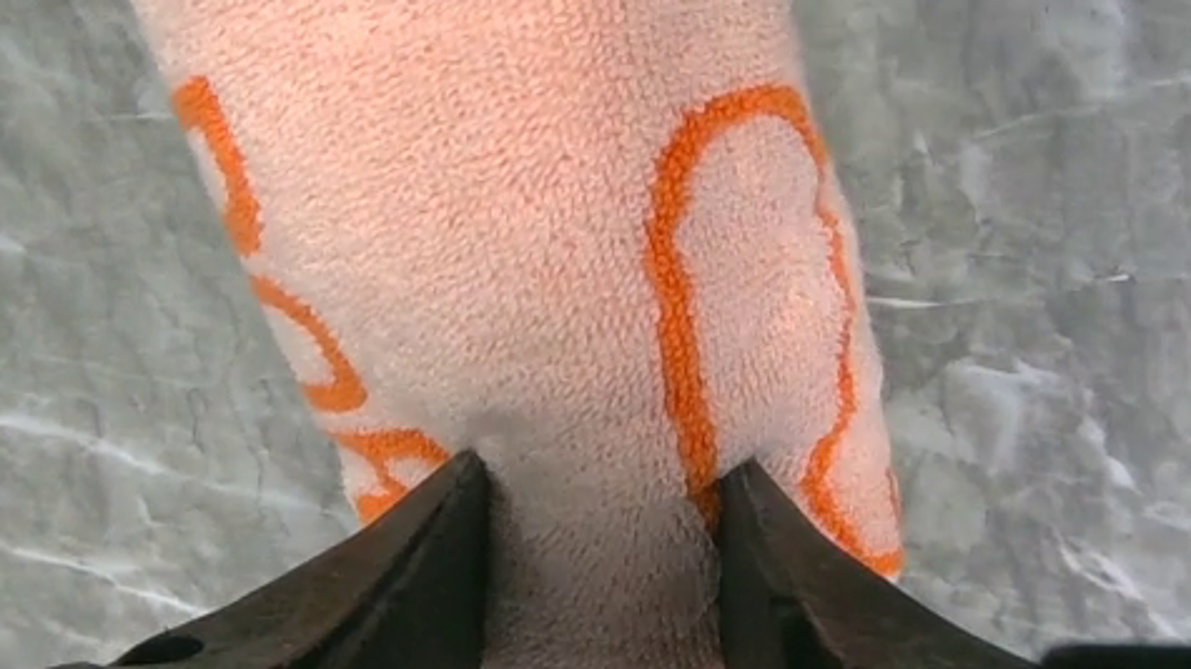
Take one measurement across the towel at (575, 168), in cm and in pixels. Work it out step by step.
Real size ≈ 7.6 cm
Opposite edges: (254, 290), (801, 83)
Apparent size = √((801 - 254)² + (290 - 83)²) = 585 px
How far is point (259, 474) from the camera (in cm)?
20.0
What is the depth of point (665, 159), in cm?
11.4
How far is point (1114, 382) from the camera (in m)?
0.194
